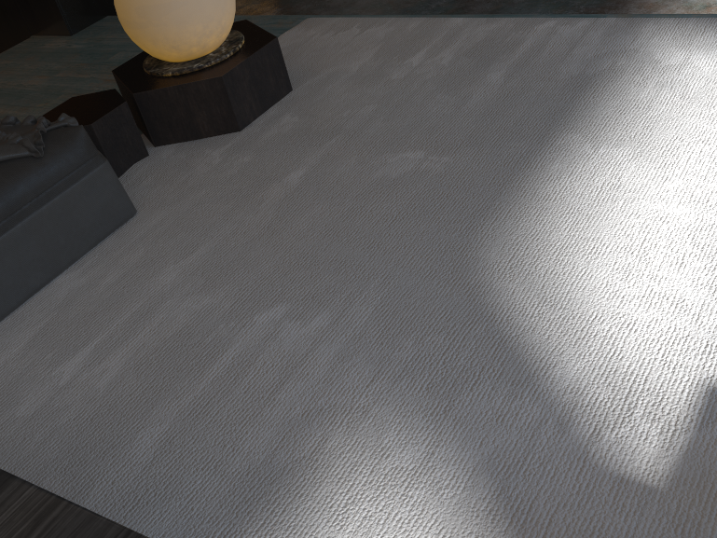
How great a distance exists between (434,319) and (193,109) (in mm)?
1593

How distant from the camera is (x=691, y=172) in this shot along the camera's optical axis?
2338 millimetres

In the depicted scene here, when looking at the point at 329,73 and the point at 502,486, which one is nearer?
the point at 502,486

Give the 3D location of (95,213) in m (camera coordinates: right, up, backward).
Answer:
(-0.86, 0.18, -2.74)

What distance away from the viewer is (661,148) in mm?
2477

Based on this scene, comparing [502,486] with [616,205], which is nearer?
[502,486]

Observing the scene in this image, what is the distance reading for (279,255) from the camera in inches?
97.5

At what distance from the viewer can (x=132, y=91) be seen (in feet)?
10.5

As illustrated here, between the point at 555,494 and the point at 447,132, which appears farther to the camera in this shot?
the point at 447,132

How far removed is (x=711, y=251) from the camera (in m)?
2.04

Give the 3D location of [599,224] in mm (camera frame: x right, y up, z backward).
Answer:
(657, 122, -2238)

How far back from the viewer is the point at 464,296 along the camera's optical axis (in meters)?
2.12

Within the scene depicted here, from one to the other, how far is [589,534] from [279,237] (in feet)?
4.58

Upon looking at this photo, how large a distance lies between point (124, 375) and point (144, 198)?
3.23ft

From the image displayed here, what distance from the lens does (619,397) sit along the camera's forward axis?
1.72 meters

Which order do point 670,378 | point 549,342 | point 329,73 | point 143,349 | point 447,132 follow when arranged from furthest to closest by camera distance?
point 329,73
point 447,132
point 143,349
point 549,342
point 670,378

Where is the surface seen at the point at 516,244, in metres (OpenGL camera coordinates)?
(0.43, 0.07, -2.25)

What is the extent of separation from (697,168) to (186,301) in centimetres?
151

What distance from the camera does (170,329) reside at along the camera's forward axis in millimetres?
2286

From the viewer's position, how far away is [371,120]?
3.07 m

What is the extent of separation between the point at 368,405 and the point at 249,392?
32 cm

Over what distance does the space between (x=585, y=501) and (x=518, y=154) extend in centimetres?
136

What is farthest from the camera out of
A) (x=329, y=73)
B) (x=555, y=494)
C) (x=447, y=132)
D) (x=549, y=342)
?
(x=329, y=73)
